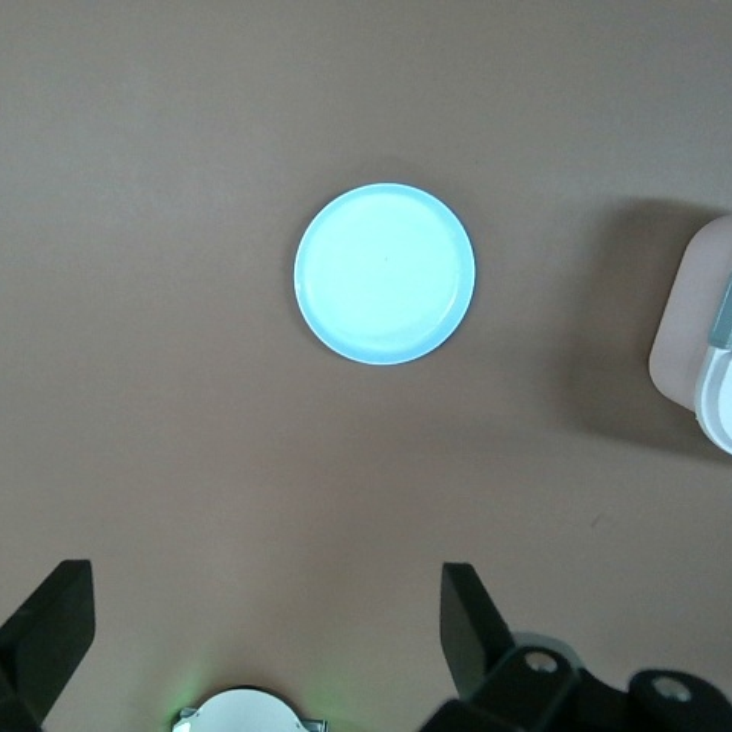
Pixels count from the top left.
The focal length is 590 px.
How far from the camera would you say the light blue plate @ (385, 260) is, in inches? 24 inches
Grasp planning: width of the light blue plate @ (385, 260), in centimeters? 19 centimeters
